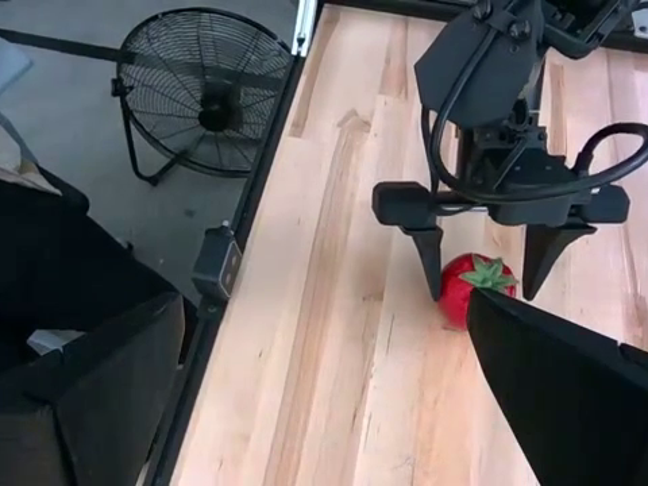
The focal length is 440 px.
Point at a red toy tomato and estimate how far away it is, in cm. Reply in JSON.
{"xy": [473, 270], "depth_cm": 36.5}
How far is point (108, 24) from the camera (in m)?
1.837
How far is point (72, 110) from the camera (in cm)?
162.4
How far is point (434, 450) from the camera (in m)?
0.355
